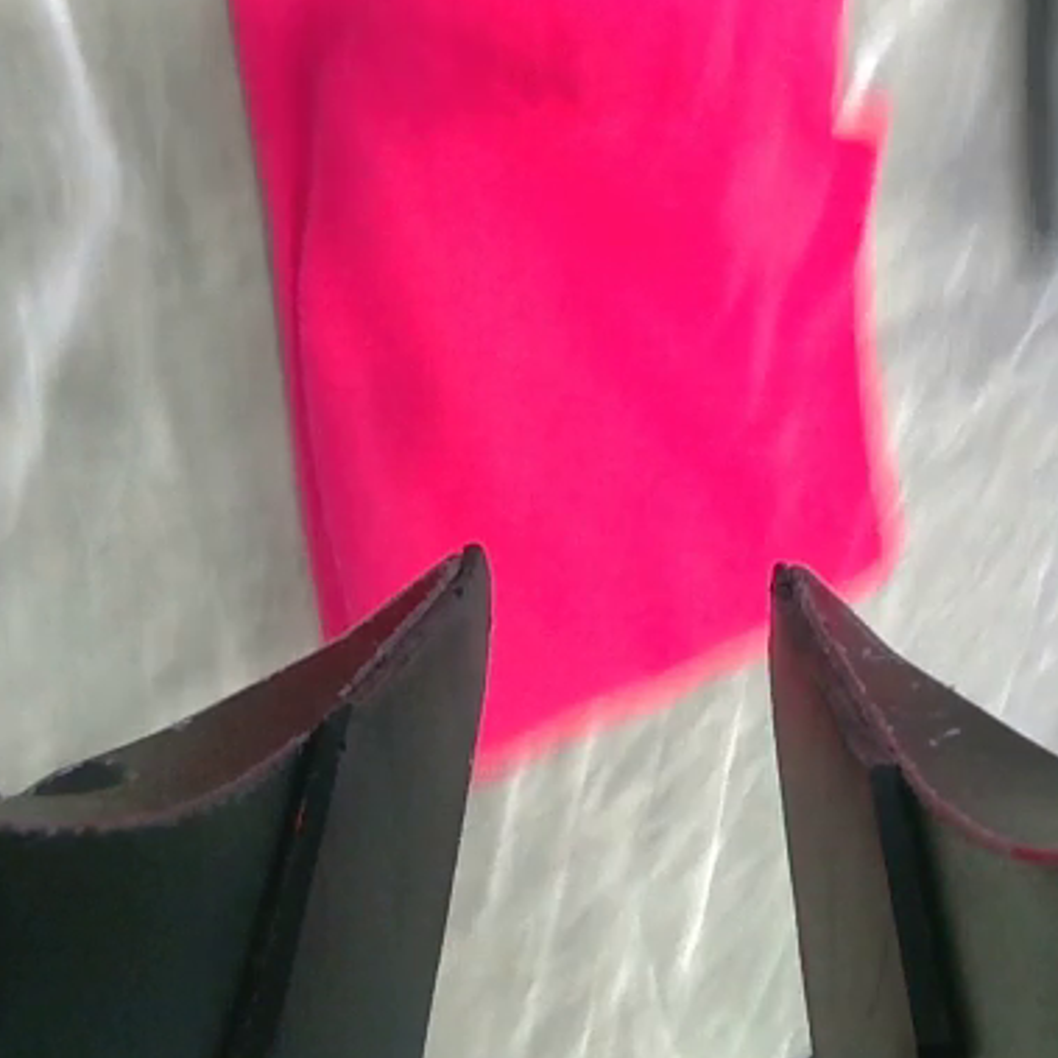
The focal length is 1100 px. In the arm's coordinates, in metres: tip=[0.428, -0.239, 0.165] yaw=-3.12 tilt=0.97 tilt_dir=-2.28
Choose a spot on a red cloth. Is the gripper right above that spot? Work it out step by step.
Red cloth: at (537, 6)
Where the gripper would land: (200, 421)
Offset right in the picture ≈ 0.086 m
Offset up in the picture ≈ 0.101 m
Picture right, in the arm's axes = (cos(yaw), sin(yaw)) = (cos(-3.12), sin(-3.12)) = (-1.000, -0.022)
Picture up, in the arm's axes = (-sin(yaw), cos(yaw)) = (0.022, -1.000)
Move = offset right × picture right + offset up × picture up = 0.086 × (-1.000, -0.022) + 0.101 × (0.022, -1.000) = (-0.084, -0.103) m
New position = tip + move = (0.428, -0.239) + (-0.084, -0.103) = (0.344, -0.342) m
Distance to move = √((-0.084)² + (-0.103)²) = 0.133 m
Lined up (within 0.02 m)? 0.133 ≥ 0.02, so no
